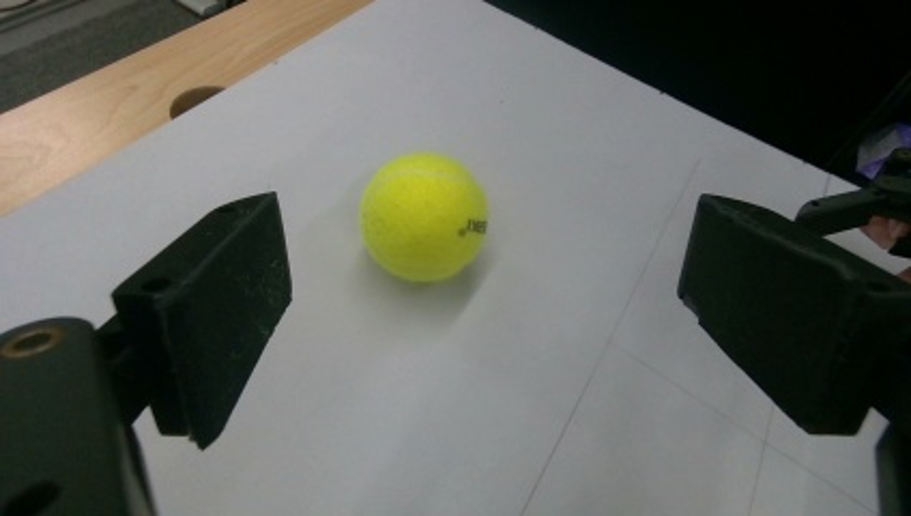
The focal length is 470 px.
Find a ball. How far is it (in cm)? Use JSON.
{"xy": [424, 216], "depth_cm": 21.4}
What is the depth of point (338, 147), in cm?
30.8
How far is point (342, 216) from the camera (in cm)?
27.8
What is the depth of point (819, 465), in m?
0.24
